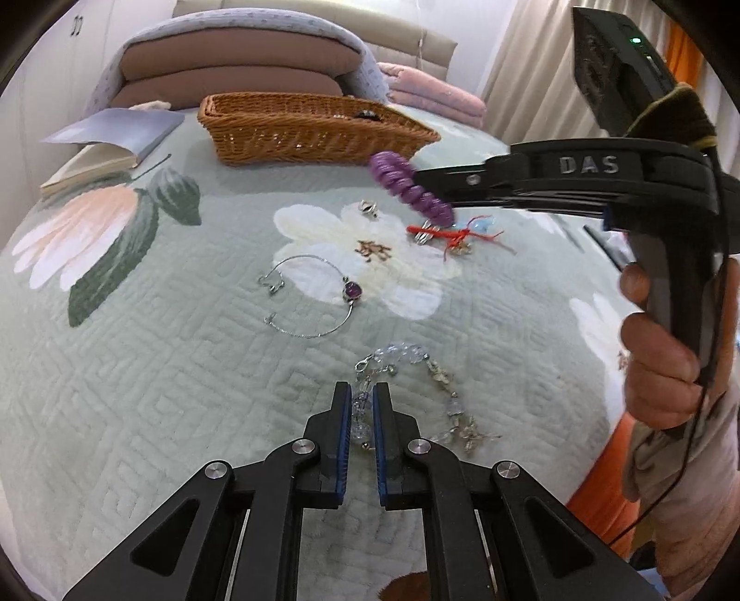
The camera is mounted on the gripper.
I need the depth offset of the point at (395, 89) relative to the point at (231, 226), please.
89.8 centimetres.

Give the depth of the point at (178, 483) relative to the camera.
8.1 centimetres.

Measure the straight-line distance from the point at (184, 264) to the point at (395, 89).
146.0 centimetres.

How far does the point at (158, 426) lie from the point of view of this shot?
9.2 centimetres.

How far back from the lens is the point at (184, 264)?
15.1 centimetres.

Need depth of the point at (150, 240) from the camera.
15.6 centimetres.

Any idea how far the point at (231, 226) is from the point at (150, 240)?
6.4 centimetres.

